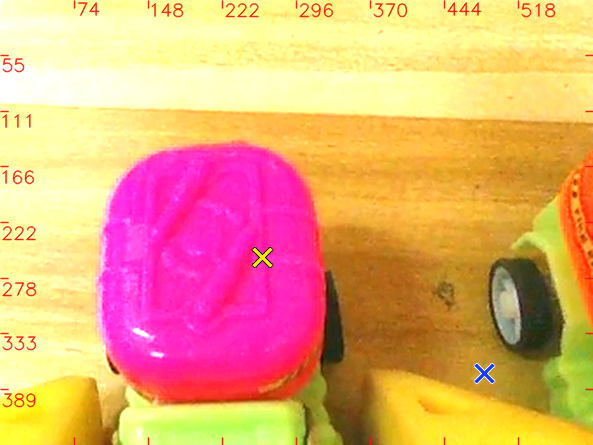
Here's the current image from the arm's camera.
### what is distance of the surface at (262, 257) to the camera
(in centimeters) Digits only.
7.2

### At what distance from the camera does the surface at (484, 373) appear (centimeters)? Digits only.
10.3

